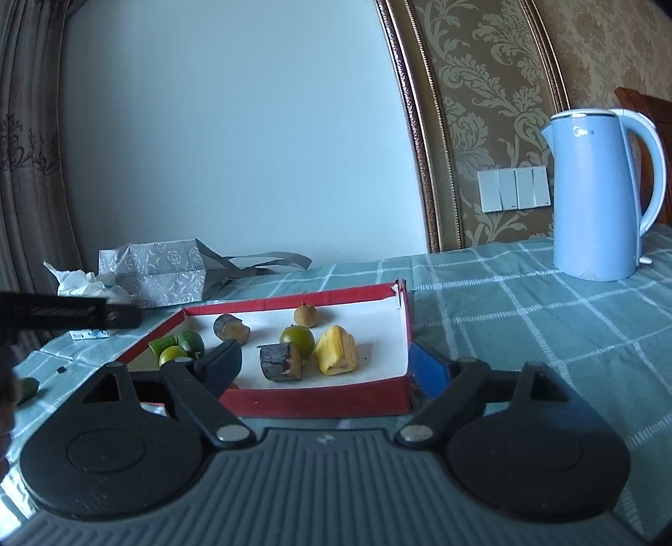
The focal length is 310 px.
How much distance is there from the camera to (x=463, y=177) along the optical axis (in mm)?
599

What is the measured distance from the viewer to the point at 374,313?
14.57 inches

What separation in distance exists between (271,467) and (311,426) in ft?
0.603

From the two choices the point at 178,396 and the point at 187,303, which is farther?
the point at 187,303

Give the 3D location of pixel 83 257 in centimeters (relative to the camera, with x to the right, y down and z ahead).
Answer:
(-98.6, -4.0, 100.5)

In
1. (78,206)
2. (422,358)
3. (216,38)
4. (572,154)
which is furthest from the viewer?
(78,206)

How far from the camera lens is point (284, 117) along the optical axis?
72.1 cm

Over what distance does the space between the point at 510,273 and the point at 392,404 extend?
31.6cm

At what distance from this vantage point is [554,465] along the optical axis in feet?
0.122

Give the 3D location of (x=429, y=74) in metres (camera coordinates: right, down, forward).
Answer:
(0.220, -0.408, 0.544)

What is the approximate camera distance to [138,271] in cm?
56.1

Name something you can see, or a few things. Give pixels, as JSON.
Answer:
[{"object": "tray", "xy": [403, 336]}]

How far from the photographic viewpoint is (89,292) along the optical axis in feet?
1.510

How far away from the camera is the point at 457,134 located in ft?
1.890

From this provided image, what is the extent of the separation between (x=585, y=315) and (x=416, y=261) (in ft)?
1.124

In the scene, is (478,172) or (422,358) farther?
(478,172)

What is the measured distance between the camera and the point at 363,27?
0.604 m

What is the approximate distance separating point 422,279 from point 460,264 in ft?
0.283
